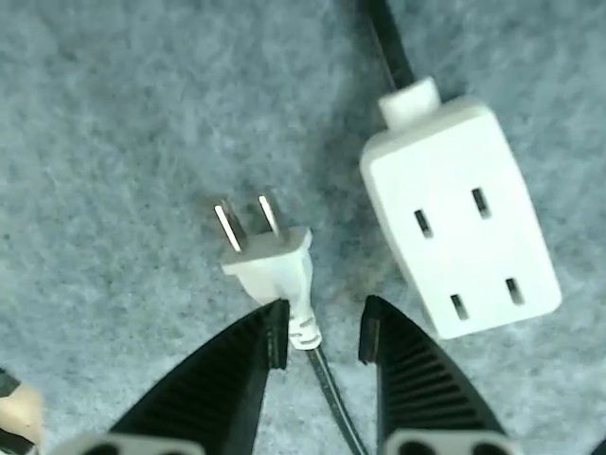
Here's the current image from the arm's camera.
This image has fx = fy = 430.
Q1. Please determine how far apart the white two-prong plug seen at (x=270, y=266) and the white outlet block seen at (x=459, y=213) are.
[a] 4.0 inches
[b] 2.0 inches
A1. b

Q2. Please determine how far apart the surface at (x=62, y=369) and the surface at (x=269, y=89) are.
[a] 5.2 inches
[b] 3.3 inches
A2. a

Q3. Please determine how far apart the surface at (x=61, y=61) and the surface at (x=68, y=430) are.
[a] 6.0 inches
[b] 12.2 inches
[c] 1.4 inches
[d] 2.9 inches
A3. a

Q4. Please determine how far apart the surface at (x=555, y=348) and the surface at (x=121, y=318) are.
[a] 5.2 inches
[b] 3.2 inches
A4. a

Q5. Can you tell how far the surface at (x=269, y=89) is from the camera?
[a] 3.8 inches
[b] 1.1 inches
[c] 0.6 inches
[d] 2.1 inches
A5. a

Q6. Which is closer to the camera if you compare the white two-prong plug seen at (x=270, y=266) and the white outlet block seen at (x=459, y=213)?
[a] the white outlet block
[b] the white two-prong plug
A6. a

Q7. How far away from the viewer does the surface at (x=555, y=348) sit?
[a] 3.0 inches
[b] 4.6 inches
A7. b

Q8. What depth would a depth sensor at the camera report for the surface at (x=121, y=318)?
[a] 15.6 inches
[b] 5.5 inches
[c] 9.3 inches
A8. b

